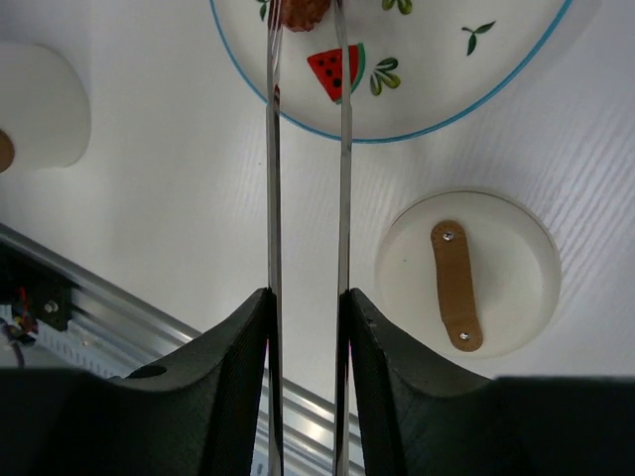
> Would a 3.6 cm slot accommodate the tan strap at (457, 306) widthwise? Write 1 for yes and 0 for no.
1
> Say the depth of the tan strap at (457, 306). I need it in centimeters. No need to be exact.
About 21 cm from the camera.
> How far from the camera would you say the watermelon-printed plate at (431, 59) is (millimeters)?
Approximately 212 mm.
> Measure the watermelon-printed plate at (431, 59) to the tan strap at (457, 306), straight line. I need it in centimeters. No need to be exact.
14 cm
